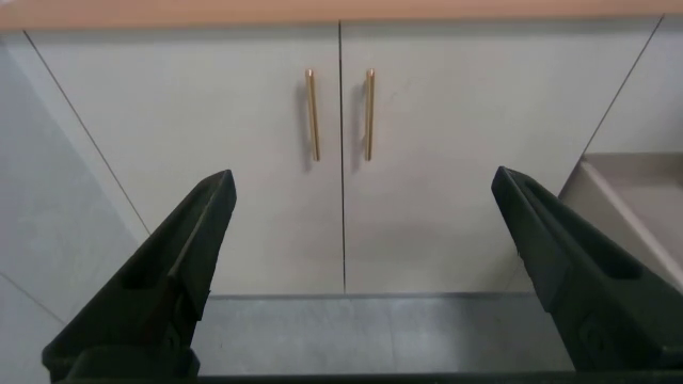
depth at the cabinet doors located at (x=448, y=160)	57 centimetres.
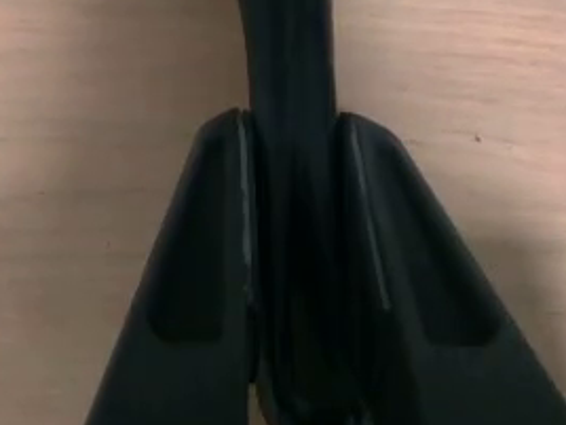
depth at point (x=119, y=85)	14 centimetres.
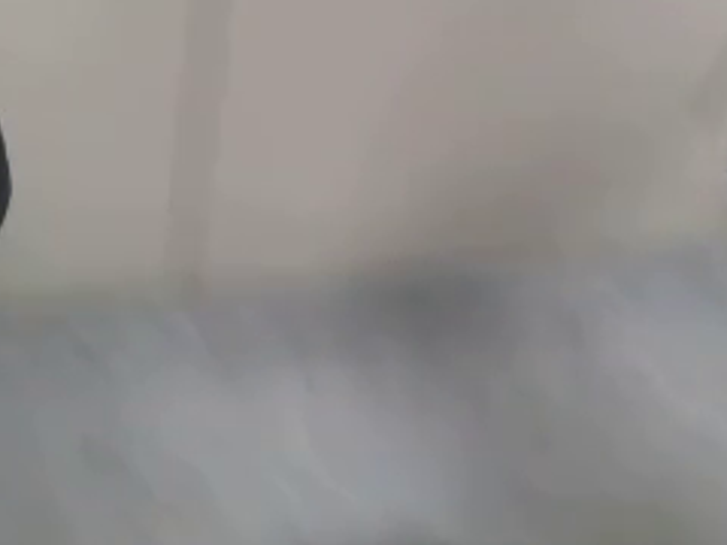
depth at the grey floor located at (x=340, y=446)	95 centimetres.
